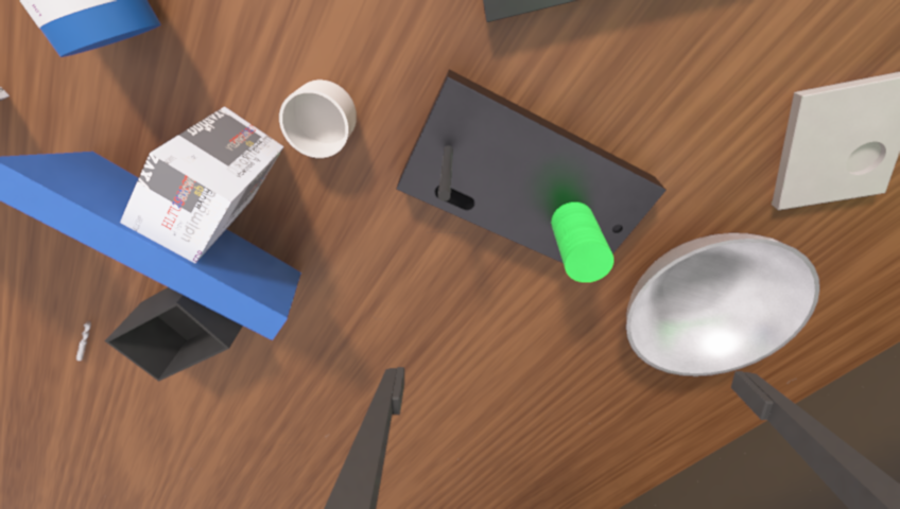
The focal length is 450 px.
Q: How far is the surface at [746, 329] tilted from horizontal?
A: 54 deg.
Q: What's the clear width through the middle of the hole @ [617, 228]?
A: 0.8 centimeters.
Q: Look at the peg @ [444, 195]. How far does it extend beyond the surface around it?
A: 6.7 centimeters.
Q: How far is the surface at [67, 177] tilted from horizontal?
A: 66 deg.
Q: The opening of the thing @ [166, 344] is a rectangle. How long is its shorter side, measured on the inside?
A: 5.1 centimeters.
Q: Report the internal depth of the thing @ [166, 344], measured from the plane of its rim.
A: 4.8 centimeters.
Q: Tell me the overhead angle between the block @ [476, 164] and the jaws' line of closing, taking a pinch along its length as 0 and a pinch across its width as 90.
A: 25 deg.
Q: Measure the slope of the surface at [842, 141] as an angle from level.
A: 0 deg.
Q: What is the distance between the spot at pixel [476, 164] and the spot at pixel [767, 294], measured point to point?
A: 26.4 centimeters.
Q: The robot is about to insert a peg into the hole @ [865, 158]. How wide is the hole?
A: 2.4 centimeters.
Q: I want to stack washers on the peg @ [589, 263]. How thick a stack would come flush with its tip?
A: 5.4 centimeters.
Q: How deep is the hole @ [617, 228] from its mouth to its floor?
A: 0.4 centimeters.
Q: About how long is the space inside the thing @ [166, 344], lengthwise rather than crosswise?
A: 8.2 centimeters.
